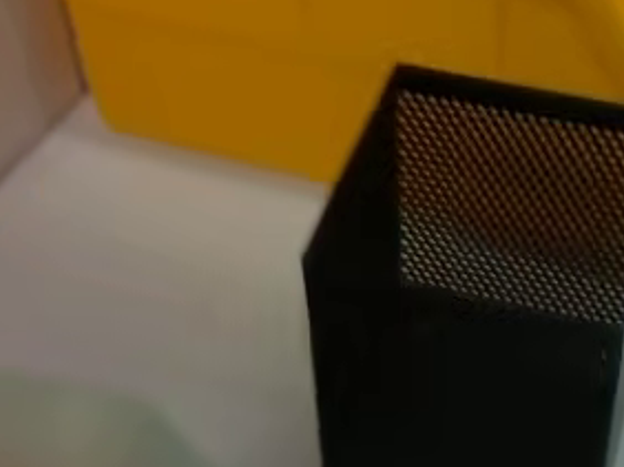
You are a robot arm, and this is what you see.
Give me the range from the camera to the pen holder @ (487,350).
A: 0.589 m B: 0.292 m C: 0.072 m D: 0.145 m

B

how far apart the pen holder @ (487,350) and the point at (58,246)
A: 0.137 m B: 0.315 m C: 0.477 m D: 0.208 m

D

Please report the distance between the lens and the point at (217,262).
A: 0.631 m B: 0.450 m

B

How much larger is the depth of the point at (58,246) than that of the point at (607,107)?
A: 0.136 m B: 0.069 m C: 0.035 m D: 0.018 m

A

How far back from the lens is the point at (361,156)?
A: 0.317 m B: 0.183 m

A

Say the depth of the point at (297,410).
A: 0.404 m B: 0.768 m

A

